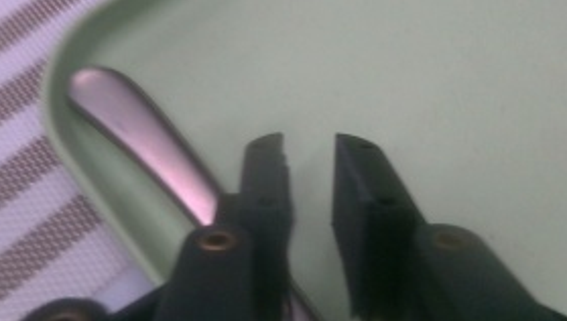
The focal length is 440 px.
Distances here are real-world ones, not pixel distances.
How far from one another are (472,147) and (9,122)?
0.473 ft

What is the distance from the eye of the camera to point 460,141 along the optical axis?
0.456 feet

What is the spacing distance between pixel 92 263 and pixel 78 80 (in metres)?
0.054

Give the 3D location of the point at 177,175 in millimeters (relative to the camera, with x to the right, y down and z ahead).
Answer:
(-31, 4, 126)

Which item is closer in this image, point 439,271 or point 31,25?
point 439,271

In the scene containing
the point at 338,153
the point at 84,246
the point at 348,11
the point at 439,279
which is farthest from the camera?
the point at 348,11

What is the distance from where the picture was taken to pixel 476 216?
13.3cm

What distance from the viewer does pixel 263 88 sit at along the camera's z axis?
0.456 feet

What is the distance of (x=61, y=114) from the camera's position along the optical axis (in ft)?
0.411

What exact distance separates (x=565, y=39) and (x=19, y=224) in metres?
0.184

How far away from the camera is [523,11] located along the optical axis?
154 millimetres

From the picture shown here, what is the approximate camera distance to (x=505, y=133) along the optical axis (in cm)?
14.1

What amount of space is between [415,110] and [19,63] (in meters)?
0.129

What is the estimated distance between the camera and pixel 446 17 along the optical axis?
15.1 cm

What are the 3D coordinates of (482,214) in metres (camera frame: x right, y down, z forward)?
(0.059, 0.016, 0.133)

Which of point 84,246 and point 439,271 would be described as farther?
point 84,246

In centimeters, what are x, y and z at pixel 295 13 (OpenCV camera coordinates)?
(0.4, -5.0, 14.7)

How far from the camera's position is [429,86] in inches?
5.63

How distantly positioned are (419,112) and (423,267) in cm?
8.0

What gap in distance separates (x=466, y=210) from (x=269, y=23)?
0.280ft

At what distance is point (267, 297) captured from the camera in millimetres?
77

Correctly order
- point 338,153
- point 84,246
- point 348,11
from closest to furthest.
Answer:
point 338,153
point 84,246
point 348,11

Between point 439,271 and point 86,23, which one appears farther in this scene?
point 86,23
